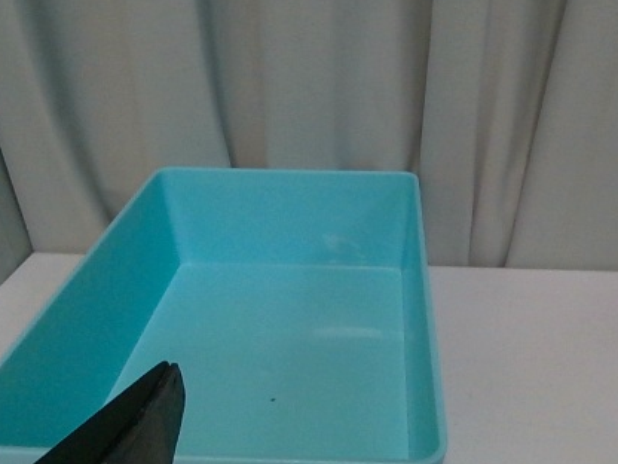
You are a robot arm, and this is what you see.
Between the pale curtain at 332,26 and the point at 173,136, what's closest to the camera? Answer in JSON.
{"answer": "pale curtain at 332,26"}
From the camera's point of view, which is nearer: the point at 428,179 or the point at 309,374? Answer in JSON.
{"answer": "point at 309,374"}
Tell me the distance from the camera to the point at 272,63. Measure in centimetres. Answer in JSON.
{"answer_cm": 49.1}
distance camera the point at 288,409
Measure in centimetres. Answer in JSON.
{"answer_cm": 42.8}
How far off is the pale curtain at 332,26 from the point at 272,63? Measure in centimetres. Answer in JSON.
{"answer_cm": 5.8}
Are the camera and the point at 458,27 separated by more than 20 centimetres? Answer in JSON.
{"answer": true}
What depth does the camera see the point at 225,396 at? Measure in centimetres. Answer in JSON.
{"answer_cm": 44.4}
